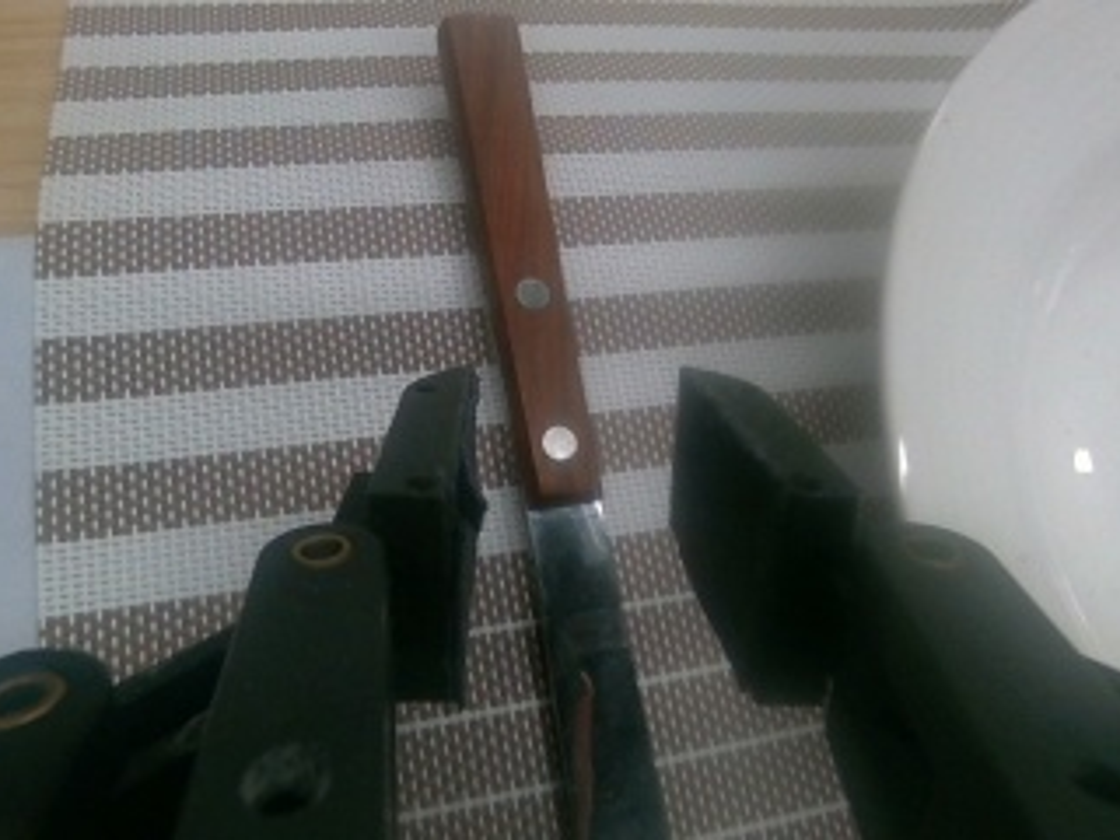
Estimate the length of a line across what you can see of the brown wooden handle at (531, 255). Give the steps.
Actual size ~ 1.4 cm
Opposite edges: (486, 264), (558, 251)
Apparent size = sqrt((558 - 486)**2 + (264 - 251)**2) = 73 px
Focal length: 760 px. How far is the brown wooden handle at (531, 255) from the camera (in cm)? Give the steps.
Distance = focal length * actual size / apparent size = 760 * 1.4 / 73 = 14.6 cm
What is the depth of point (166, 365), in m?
0.131
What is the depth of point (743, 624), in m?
0.083
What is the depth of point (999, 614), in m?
0.064
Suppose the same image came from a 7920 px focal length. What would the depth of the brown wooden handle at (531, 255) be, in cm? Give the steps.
Distance = focal length * actual size / apparent size = 7920 * 1.4 / 73 = 151.9 cm
